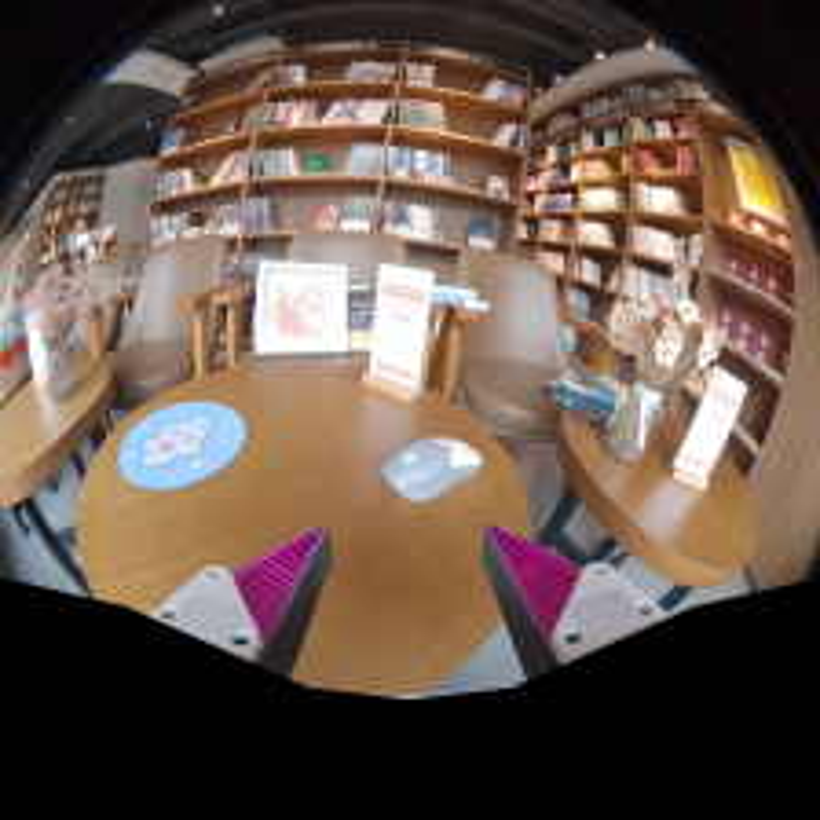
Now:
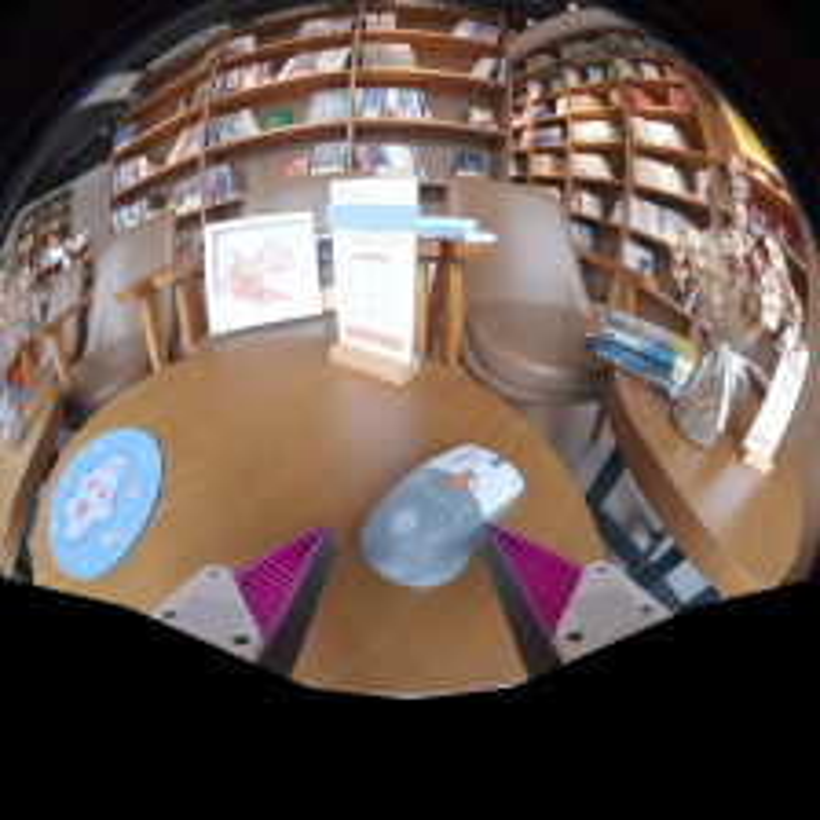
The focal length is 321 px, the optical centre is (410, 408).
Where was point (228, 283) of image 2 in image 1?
[273, 314]
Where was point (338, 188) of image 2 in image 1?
[383, 269]
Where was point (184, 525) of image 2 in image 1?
[267, 458]
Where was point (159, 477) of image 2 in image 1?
[244, 433]
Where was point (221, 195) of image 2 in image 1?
[257, 227]
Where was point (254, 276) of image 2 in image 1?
[294, 312]
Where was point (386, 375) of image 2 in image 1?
[399, 394]
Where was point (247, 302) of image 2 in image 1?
[286, 332]
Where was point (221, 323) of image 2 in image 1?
[264, 346]
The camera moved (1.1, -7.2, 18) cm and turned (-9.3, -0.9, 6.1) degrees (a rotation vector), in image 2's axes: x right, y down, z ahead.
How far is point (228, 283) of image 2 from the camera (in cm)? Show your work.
Same point in image 1: (273, 314)
Lens distortion: too large to triangulate
Estimated depth ~ 63.9 cm
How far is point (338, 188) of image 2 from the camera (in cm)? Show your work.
Same point in image 1: (383, 269)
Lens distortion: too large to triangulate
Estimated depth ~ 26.5 cm
